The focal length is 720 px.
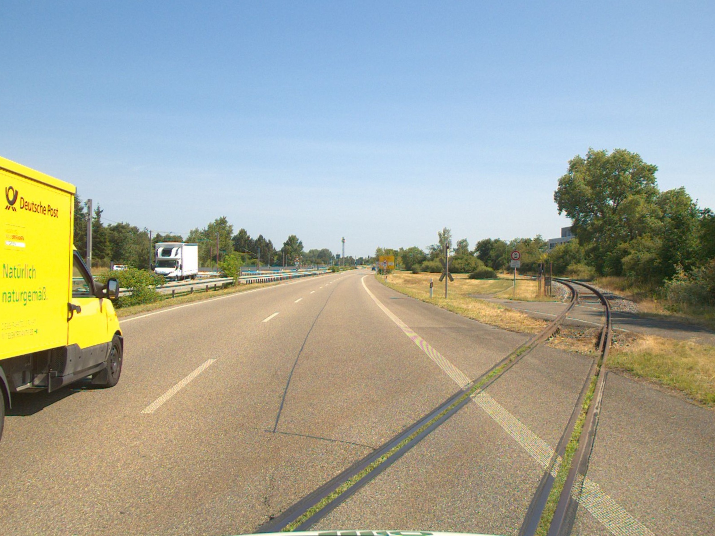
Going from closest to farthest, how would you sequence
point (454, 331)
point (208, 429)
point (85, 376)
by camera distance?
1. point (208, 429)
2. point (85, 376)
3. point (454, 331)

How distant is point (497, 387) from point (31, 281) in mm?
5376

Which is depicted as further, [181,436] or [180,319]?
[180,319]

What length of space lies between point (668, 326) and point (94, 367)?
14481 mm

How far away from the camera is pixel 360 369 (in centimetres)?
995

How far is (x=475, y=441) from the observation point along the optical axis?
6.11 metres

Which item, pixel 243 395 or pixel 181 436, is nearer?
pixel 181 436

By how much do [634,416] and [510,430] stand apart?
1517 mm

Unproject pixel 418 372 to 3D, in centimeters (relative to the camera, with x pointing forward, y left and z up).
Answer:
(989, -84, -136)

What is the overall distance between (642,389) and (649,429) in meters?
2.24

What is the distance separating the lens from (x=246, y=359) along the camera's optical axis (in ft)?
35.6

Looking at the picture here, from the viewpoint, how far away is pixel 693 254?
47525mm

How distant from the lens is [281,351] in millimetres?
11836

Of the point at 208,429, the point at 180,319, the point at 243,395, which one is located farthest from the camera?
the point at 180,319

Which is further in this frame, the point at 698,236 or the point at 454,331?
the point at 698,236

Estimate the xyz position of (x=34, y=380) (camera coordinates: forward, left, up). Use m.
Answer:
(6.20, 2.81, -0.94)

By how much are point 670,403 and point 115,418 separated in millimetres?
5824

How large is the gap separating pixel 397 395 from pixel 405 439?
1.89 metres

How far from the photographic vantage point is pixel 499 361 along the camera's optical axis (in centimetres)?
1116

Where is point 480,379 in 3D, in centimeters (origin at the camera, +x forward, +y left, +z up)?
(922, -155, -136)

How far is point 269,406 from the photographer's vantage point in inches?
292

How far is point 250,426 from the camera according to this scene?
21.4 ft

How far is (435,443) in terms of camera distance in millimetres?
6011
